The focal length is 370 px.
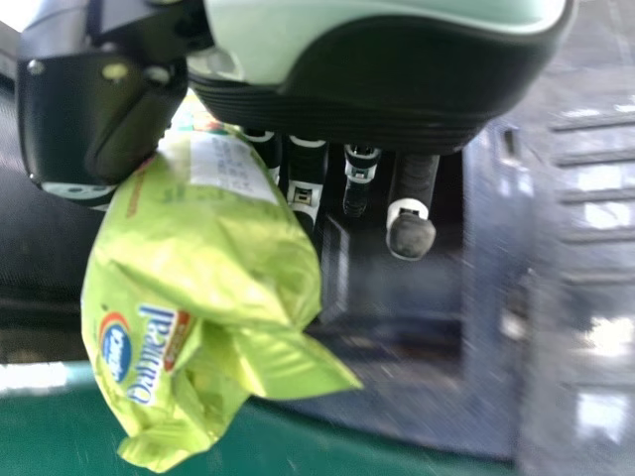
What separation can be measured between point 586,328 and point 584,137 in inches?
3.43

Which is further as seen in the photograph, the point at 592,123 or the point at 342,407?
the point at 342,407

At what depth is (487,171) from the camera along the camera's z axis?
0.663 feet

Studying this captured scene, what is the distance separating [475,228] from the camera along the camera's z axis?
0.200m

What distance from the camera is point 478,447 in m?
0.171

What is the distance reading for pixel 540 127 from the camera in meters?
0.163

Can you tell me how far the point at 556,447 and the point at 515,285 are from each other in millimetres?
84

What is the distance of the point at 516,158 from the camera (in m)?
0.193

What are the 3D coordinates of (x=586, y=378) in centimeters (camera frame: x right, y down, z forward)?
(10.3, 6.2, 13.1)

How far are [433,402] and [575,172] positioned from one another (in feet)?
0.467

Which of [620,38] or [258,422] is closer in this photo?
[620,38]

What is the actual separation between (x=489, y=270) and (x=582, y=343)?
0.217ft

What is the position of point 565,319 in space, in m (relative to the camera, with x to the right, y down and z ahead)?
(0.095, 0.038, 0.141)

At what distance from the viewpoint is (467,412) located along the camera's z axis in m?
0.180

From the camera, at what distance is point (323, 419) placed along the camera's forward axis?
230 mm

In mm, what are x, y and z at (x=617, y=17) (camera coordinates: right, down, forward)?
(148, -116, 147)

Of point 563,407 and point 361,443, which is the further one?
point 361,443

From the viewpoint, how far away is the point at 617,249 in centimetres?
13.4

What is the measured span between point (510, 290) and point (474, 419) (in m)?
0.072

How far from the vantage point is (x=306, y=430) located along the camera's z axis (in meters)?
0.227

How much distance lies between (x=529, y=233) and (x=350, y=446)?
163 millimetres
